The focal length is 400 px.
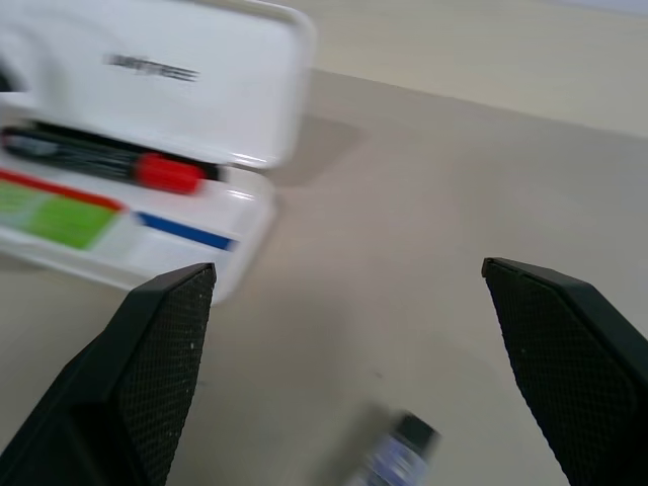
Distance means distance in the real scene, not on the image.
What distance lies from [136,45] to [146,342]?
22.6cm

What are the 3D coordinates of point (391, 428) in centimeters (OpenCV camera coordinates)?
(2.7, 7.0, 14.9)

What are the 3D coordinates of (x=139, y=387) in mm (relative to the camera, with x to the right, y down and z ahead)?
(-28, 22, 62)

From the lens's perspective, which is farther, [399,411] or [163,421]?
[399,411]

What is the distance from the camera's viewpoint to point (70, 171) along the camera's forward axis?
0.238 metres

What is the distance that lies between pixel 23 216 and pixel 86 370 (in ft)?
0.608

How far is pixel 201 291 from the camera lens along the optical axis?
3.69 inches

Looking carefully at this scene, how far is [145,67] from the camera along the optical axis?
234 millimetres

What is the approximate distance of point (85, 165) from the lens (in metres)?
0.231

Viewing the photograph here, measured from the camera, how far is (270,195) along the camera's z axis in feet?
0.776

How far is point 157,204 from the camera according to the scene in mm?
229

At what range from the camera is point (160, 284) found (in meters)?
0.080

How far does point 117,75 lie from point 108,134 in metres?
0.035

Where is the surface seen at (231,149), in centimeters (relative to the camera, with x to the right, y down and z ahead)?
(-5.3, -5.6, 24.1)

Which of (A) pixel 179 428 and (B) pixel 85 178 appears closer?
(A) pixel 179 428

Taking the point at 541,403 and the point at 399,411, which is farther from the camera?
the point at 399,411

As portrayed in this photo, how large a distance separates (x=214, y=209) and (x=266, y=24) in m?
0.105

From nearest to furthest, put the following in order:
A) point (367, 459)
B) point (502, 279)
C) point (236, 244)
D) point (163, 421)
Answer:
1. point (163, 421)
2. point (502, 279)
3. point (367, 459)
4. point (236, 244)

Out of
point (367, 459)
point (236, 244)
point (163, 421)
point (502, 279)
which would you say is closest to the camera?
point (163, 421)

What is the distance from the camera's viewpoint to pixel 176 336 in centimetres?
7.7

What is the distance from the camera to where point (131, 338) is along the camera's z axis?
6.4cm

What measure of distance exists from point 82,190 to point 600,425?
0.255m

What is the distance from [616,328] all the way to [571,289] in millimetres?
11
